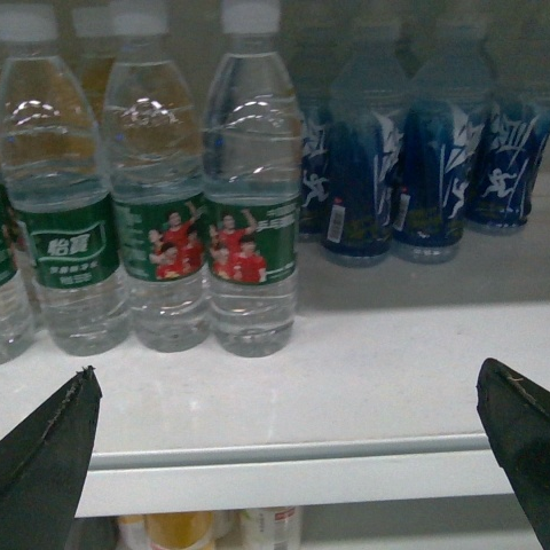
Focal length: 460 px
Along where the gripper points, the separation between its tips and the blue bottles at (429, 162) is 33.7 centimetres.
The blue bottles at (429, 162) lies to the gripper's right.
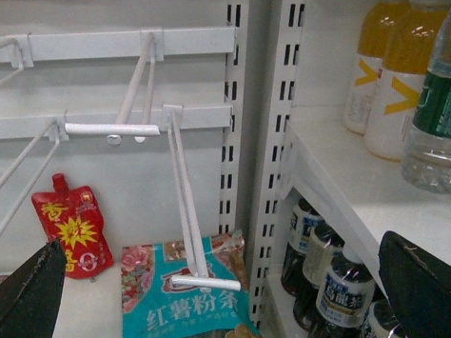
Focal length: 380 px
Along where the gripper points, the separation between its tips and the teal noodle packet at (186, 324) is 24.7 centimetres.
